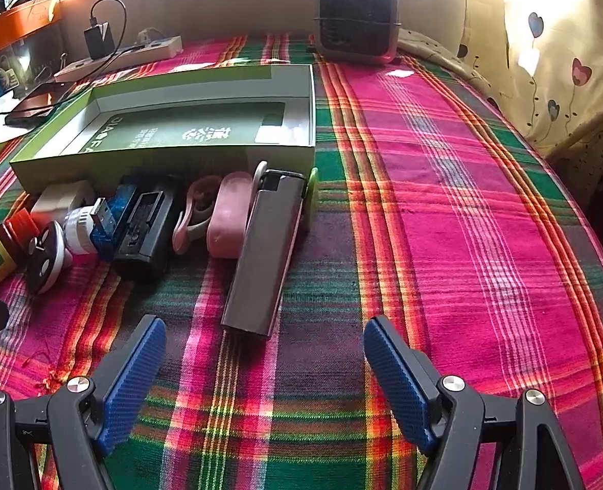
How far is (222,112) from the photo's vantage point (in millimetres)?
264

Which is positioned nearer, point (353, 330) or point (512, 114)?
point (353, 330)

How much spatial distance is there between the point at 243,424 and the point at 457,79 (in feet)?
1.603

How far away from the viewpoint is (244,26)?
0.510m

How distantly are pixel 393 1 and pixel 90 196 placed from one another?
409 mm

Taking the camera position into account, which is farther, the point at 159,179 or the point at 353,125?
the point at 353,125

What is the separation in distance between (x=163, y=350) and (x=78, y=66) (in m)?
0.593

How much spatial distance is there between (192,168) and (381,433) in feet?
0.559

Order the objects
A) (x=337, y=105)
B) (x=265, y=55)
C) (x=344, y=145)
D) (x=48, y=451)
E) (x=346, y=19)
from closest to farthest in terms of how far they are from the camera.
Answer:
(x=48, y=451) < (x=344, y=145) < (x=337, y=105) < (x=346, y=19) < (x=265, y=55)

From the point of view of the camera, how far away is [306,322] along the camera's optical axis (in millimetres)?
136

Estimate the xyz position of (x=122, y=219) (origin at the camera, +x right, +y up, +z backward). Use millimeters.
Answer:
(-96, 13, -151)

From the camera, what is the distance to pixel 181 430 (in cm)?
10.1

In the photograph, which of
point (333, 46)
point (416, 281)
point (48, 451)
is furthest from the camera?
point (333, 46)

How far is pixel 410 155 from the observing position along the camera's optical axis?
0.225 m

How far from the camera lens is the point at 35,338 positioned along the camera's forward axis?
117 mm

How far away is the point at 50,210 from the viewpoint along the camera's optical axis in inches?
6.05

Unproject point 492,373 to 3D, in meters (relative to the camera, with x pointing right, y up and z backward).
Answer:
(0.091, -0.059, -0.118)

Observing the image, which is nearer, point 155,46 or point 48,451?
point 48,451

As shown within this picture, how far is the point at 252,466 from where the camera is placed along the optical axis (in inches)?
3.73

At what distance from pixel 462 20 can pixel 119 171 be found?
62.0 centimetres

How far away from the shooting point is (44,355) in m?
0.111

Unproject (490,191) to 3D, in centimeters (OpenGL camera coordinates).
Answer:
(14.3, 3.8, -20.2)

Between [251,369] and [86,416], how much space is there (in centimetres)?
7.3
